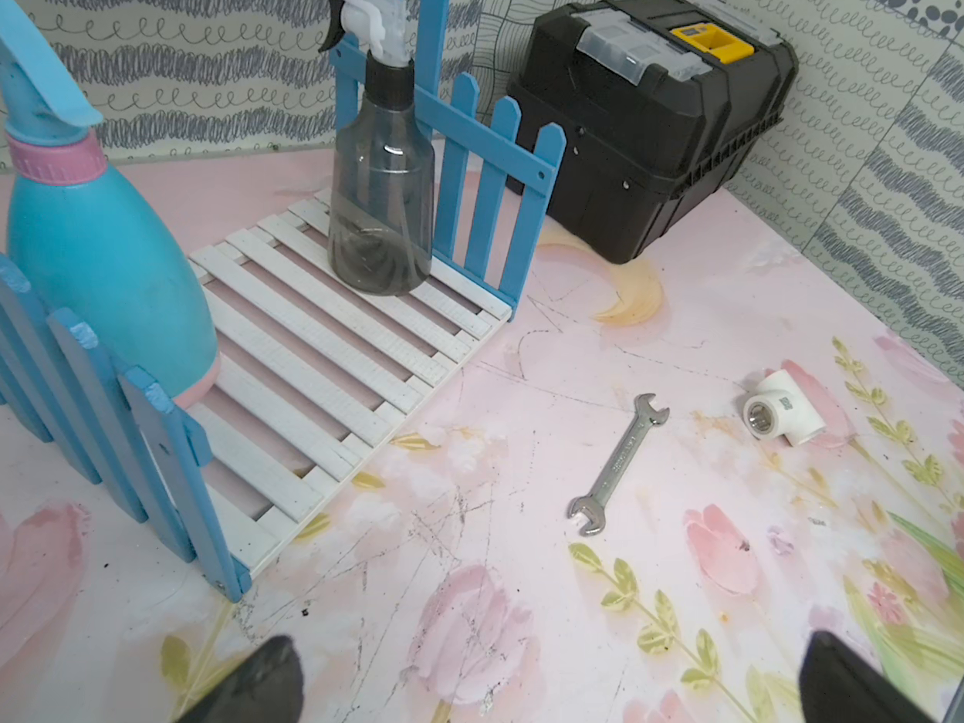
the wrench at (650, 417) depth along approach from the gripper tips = 13 in
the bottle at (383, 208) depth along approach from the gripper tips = 13 in
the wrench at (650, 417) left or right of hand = right
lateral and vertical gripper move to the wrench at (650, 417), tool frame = right: 3 in, down: 6 in
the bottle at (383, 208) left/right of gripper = left
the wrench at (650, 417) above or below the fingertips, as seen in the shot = above
